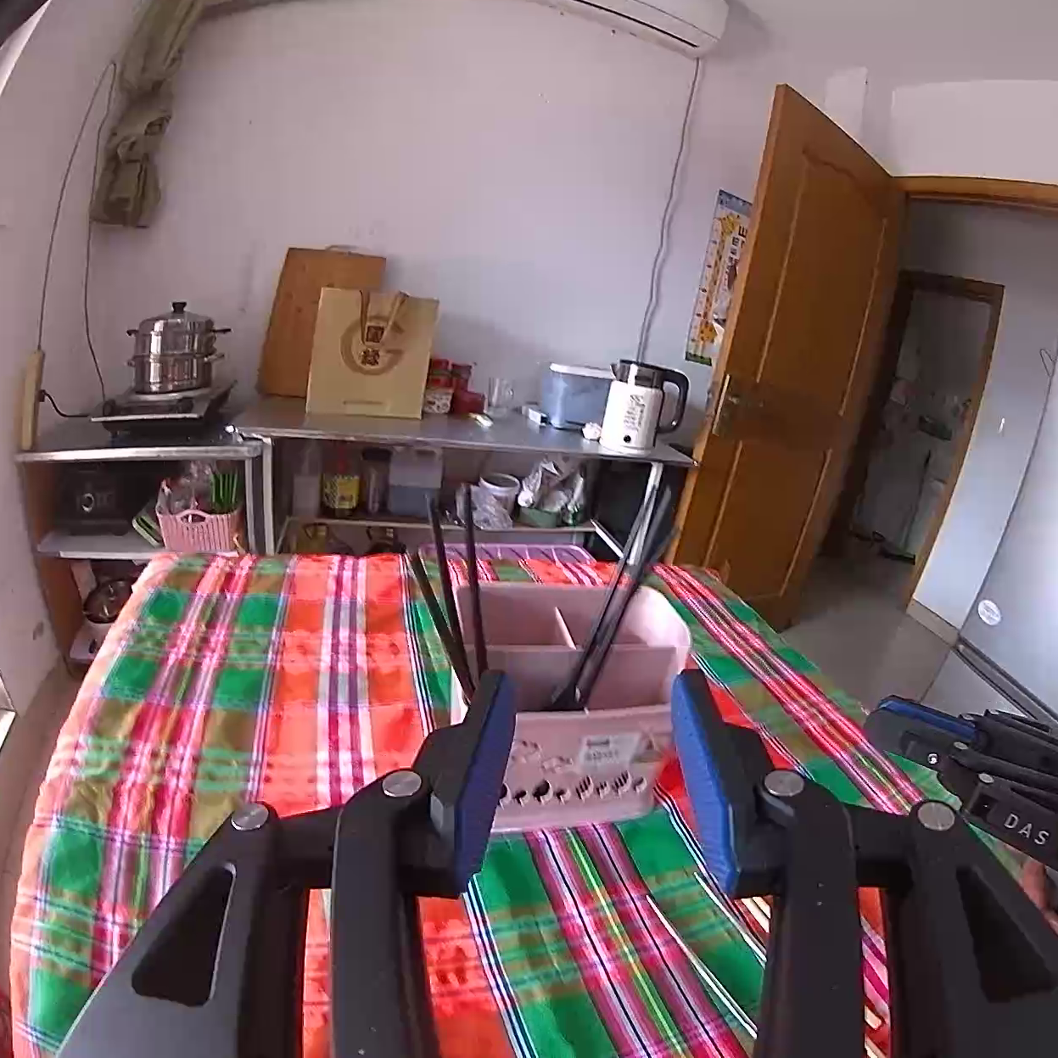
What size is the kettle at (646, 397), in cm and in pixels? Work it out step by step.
Physical size ≈ 23.4 cm
Endpoints: (637, 451), (653, 365)
Size in pixels = √((653 − 637)² + (451 − 365)²) = 87 px
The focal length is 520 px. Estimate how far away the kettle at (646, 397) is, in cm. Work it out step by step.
Distance = focal length × physical size / size in pixels = 520 × 23.4 / 87 = 139.9 cm
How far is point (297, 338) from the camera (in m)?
1.229
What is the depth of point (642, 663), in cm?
34.7
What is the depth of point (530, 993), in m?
0.207
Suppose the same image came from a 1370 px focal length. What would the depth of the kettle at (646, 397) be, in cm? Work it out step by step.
Distance = focal length × physical size / size in pixels = 1370 × 23.4 / 87 = 368.5 cm
